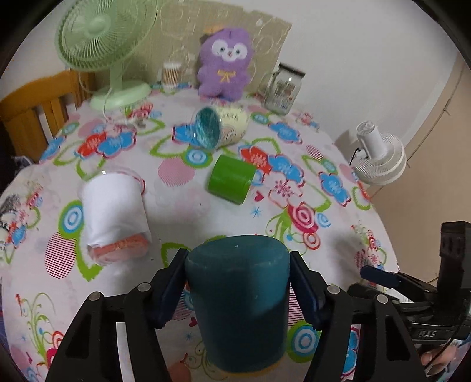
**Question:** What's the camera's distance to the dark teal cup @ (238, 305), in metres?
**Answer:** 0.083 metres.

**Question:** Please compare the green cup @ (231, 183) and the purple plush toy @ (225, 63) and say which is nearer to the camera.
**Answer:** The green cup.

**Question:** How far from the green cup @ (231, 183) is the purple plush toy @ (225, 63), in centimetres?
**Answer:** 35.4 centimetres.

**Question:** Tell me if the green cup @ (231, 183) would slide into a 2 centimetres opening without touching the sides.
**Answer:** No.

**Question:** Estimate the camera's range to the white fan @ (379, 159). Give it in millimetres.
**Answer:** 576 millimetres.

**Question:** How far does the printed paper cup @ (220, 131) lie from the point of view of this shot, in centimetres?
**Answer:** 24.6 centimetres.

